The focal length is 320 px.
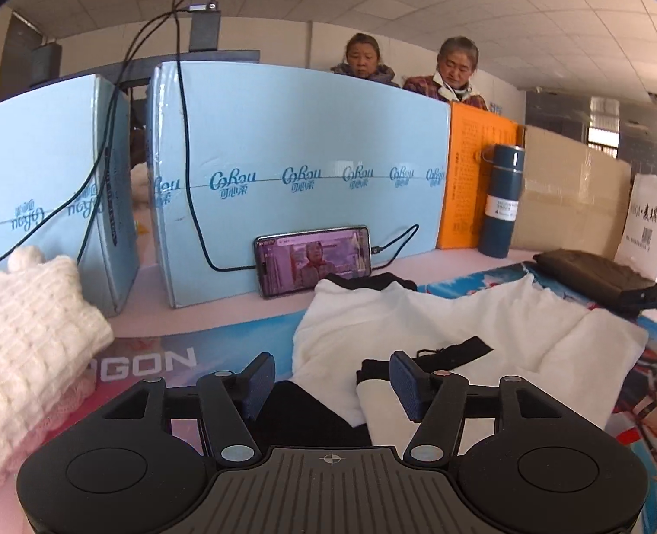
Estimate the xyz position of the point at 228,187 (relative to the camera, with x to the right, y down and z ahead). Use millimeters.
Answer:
(-112, -89, 341)

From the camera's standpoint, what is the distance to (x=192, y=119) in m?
0.293

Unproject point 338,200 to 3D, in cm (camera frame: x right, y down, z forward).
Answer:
(1.3, -8.9, 42.8)

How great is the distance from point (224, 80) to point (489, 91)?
5.971 metres

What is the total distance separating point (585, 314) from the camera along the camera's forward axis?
1.105ft

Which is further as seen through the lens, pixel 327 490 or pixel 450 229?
pixel 450 229

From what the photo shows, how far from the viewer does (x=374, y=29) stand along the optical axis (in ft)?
11.453

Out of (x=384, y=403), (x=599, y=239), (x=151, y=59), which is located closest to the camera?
(x=384, y=403)

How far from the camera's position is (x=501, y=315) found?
34.7 cm

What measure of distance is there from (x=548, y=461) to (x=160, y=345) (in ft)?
1.039

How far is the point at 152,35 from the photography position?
2708mm

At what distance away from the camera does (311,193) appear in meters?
0.402

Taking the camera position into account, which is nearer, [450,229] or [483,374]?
[483,374]

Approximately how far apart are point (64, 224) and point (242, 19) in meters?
4.264

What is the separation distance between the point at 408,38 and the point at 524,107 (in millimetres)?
2910

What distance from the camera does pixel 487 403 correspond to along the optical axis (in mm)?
80

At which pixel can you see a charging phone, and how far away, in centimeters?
(315, 260), 41.3 centimeters

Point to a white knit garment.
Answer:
[34, 329]

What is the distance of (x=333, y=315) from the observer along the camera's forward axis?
0.321 meters
